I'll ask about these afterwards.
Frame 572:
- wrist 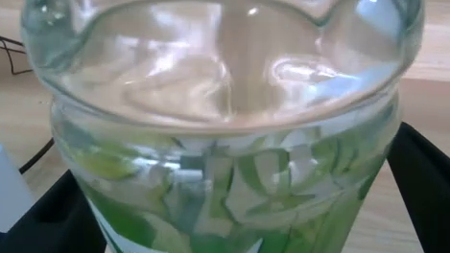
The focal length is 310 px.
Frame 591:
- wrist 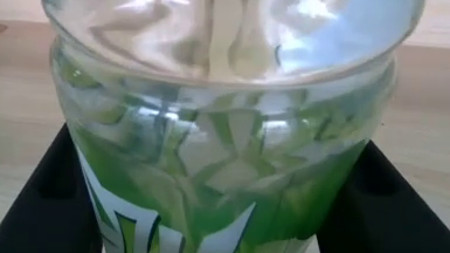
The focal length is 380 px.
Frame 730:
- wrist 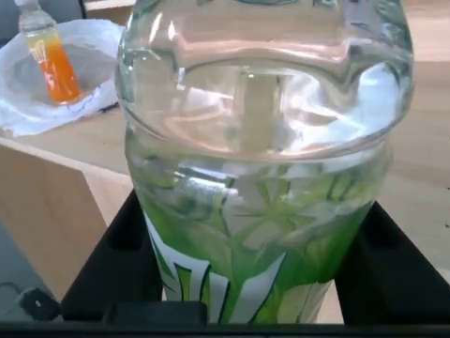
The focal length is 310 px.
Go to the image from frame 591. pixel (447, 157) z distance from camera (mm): 308
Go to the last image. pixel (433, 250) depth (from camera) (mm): 256
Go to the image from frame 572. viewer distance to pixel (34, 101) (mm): 426
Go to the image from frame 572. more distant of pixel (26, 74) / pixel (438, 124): pixel (26, 74)
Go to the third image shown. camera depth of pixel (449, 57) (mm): 548
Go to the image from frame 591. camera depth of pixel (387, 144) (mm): 317
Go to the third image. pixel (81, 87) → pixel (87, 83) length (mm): 23
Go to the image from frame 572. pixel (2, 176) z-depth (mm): 210
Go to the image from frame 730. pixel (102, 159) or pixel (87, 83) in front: pixel (102, 159)
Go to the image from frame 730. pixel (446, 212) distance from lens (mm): 284
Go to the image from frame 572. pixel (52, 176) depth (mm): 291
